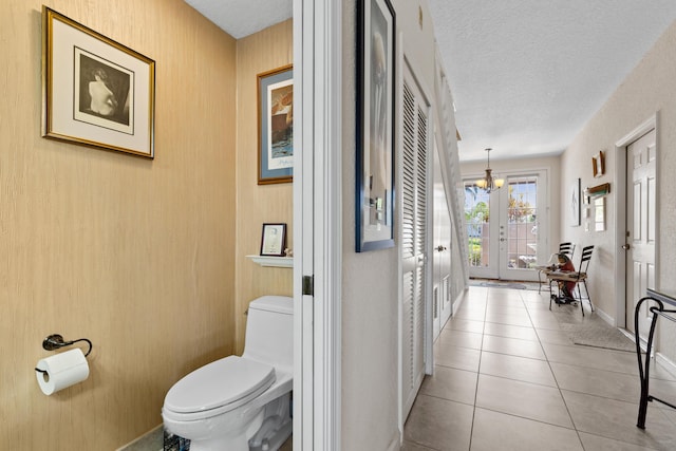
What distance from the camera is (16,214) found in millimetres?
1345

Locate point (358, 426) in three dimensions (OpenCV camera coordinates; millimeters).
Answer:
(75, 728, 1163)

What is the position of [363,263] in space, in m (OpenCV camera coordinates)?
(0.10, 0.14, 1.21)

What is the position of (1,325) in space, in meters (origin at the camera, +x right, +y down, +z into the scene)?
(-1.36, 0.41, 1.30)

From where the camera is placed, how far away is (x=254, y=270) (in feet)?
7.52

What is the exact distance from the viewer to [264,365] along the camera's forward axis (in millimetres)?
1716

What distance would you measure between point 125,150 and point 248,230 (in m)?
0.90

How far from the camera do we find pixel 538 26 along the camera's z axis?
97.0 inches

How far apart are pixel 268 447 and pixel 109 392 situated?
856 millimetres

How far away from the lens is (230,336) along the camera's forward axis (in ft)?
7.57

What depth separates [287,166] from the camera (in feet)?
7.02

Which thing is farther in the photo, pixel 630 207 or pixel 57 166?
pixel 630 207

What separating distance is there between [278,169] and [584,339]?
3331mm

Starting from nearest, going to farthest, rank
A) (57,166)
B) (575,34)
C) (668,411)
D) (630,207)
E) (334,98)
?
(334,98)
(57,166)
(668,411)
(575,34)
(630,207)

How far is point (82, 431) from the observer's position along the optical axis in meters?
1.50

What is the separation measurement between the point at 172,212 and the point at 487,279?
21.3ft

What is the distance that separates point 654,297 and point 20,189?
3.08 m

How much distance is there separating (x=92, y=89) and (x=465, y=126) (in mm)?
4464

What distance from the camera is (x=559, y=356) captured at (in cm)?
272

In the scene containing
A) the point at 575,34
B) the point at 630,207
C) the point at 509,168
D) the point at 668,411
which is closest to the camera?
the point at 668,411

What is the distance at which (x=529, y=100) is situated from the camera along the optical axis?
381 cm

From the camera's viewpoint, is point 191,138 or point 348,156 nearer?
point 348,156

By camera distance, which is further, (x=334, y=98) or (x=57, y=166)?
(x=57, y=166)
